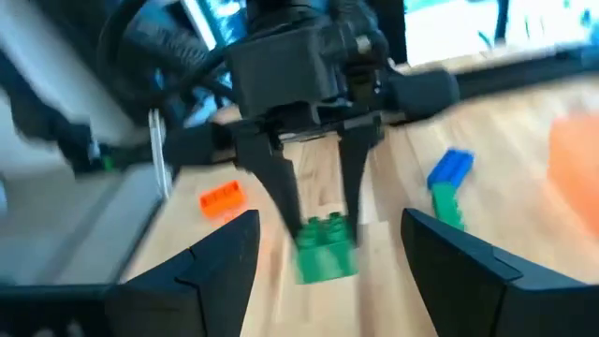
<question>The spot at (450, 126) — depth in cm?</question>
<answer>46.1</answer>
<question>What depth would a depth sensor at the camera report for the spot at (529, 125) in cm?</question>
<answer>41.7</answer>
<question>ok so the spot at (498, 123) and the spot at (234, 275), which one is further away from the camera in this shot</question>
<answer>spot at (498, 123)</answer>
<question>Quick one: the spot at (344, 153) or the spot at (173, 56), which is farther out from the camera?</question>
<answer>spot at (173, 56)</answer>
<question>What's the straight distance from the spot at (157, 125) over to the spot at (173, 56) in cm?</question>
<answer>12.7</answer>
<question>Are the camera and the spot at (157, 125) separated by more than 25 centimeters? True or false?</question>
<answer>true</answer>
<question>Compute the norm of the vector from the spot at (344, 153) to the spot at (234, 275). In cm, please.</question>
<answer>13.5</answer>
